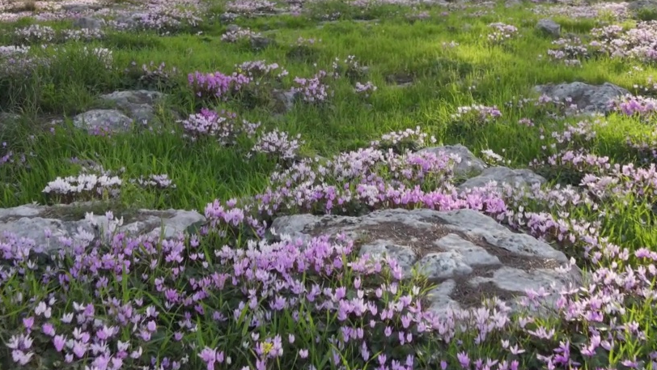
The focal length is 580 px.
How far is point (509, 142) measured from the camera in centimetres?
611

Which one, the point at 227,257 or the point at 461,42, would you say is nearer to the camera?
the point at 227,257

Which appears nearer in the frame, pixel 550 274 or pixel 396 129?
pixel 550 274

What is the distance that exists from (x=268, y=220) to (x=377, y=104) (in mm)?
3867

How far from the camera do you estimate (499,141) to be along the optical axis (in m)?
6.17

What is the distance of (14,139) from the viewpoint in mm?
5714

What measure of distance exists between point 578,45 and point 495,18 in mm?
3715

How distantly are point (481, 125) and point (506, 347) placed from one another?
176 inches

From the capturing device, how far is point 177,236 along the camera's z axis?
3.52 m

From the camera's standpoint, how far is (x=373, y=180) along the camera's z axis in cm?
471

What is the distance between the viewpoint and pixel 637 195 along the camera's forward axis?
4.58 meters

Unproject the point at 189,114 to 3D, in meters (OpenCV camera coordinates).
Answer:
(-1.48, -0.76, 6.32)

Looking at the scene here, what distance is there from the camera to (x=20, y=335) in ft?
8.10

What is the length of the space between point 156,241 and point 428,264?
1.57 m

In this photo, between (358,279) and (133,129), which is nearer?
(358,279)

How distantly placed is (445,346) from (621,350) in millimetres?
766

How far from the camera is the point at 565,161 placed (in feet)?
17.6

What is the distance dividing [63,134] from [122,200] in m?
1.84

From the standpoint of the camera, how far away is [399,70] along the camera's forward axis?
30.1ft

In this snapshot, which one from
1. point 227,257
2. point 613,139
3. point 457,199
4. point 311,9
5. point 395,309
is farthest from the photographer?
point 311,9

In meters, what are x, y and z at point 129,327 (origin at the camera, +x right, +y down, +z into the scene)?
(-0.90, 0.64, 2.77)

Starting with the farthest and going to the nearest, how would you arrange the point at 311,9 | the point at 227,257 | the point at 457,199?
1. the point at 311,9
2. the point at 457,199
3. the point at 227,257

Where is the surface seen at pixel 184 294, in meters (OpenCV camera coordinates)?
(-0.73, 0.55, 3.07)
